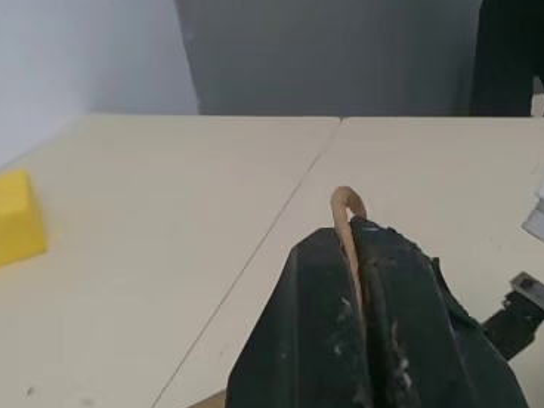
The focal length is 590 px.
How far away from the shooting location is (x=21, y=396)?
1.248ft

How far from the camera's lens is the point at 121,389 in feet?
1.222

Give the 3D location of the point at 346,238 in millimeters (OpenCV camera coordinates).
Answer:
(11, 5, 84)

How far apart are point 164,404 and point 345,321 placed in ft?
1.055

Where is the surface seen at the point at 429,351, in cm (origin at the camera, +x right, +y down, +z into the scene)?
(1.7, 1.6, 6.2)

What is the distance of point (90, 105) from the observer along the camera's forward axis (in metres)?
0.844

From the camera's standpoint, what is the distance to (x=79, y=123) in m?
0.808

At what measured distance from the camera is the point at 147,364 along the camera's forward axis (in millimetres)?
388

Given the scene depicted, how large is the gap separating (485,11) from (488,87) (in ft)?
0.397

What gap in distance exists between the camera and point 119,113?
2.928ft

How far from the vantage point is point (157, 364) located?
1.269 feet

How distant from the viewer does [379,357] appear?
0.063 meters

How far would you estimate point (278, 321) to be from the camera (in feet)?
0.227

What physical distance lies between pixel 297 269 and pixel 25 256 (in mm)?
506

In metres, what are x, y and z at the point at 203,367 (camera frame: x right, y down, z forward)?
(-0.044, 0.106, 0.379)
